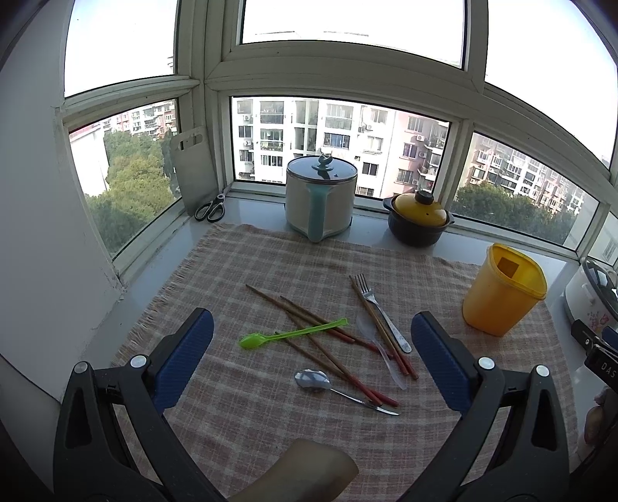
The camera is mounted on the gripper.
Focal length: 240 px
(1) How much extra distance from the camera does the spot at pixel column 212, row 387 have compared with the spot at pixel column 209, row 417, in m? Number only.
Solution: 0.037
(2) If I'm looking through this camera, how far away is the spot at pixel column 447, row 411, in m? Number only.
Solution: 0.249
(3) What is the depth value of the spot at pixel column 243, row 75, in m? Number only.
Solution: 0.488
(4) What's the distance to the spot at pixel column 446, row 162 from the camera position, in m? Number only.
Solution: 0.558
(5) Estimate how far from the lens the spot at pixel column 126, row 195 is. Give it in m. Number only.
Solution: 0.430
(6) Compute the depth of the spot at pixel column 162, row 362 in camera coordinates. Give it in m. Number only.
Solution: 0.067
